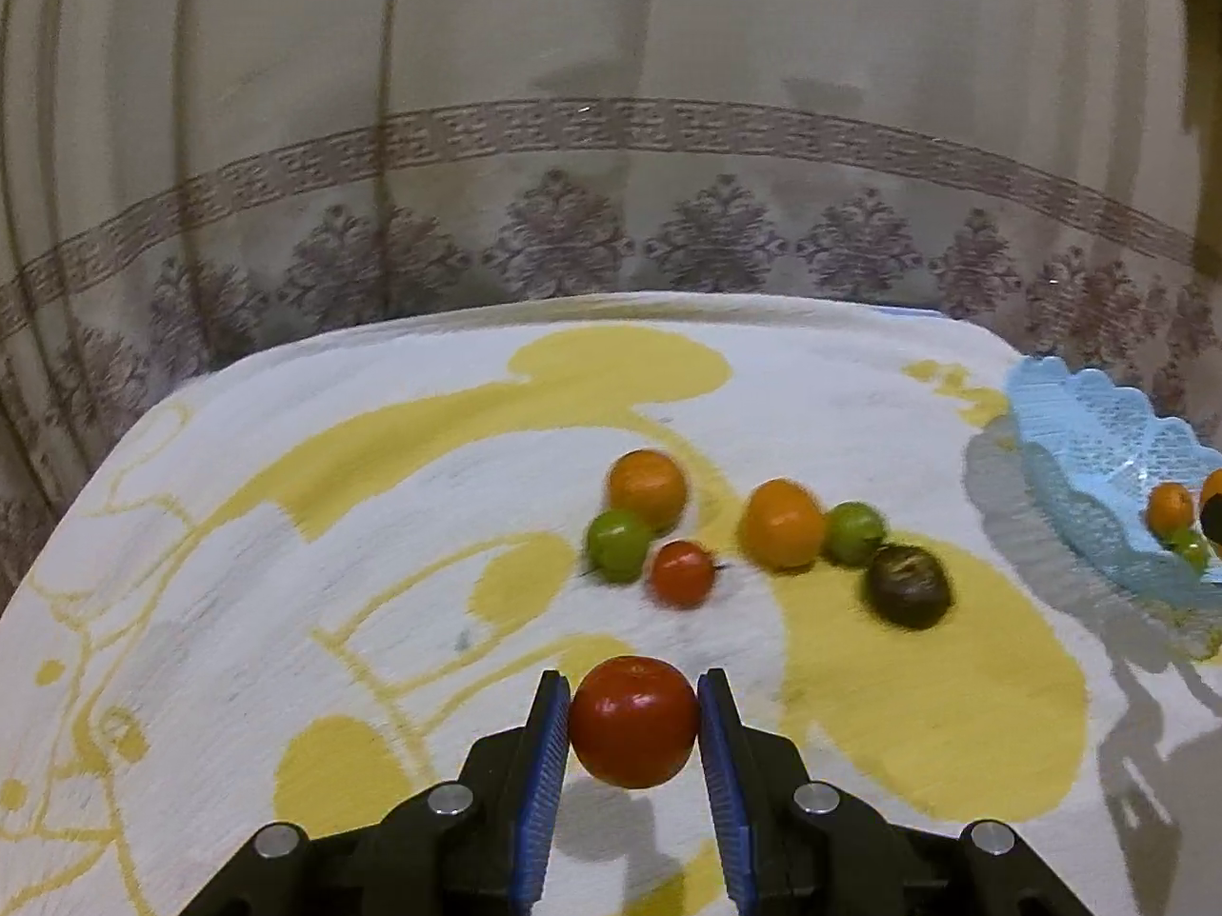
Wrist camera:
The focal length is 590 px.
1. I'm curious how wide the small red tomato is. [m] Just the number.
0.027
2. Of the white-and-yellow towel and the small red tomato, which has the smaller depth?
small red tomato
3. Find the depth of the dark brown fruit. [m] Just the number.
0.226
